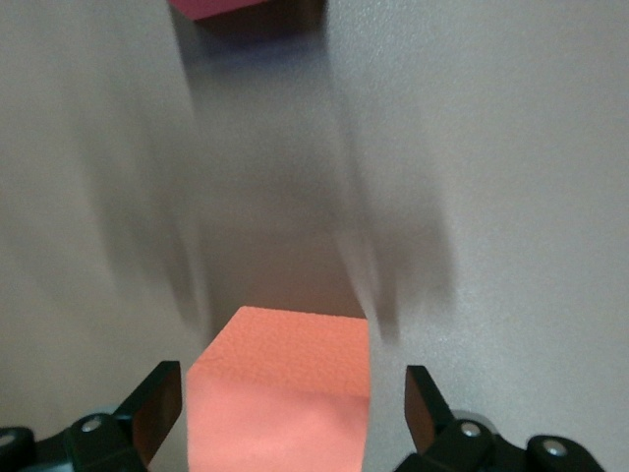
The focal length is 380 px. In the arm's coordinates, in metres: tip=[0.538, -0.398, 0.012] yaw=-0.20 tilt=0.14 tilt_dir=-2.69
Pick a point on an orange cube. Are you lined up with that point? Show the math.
Orange cube: at (280, 394)
Where the gripper would land: (293, 384)
Offset right in the image: about 0.004 m
Offset up in the image: about 0.021 m (measured parallel to the ground, though from here the point appears below the landing spot)
Image right, in the arm's axes = (cos(yaw), sin(yaw)) = (cos(-0.20), sin(-0.20)) = (0.980, -0.199)
Image up, in the arm's axes = (-sin(yaw), cos(yaw)) = (0.199, 0.980)
Move = offset right * image right + offset up * image up = 0.004 * (0.980, -0.199) + 0.021 * (0.199, 0.980) = (0.008, 0.020) m
Goal = tip + move = (0.538, -0.398) + (0.008, 0.020) = (0.546, -0.378) m
Length of the move = sqrt(0.008^2 + 0.020^2) = 0.022 m
Lined up (within 0.02 m)? 0.022 >= 0.02, so no
